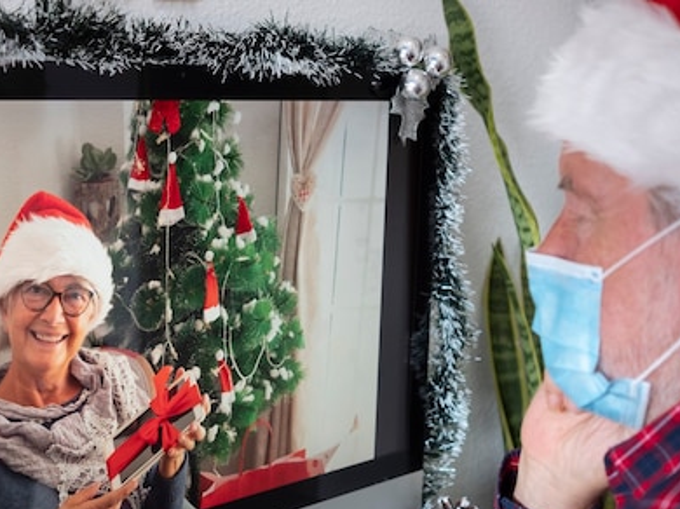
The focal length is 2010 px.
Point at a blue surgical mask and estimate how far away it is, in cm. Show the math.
Location: (584, 333)
Edges: (572, 262), (611, 419)
Span in the image = √((611 - 572)² + (419 - 262)²) = 162 px
True span ≈ 12.1 cm
Depth = focal length × true span / span in the image = 2010 × 12.1 / 162 = 150.1 cm
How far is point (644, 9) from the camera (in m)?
1.448
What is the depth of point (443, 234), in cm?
195.1
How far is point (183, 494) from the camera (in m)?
1.766
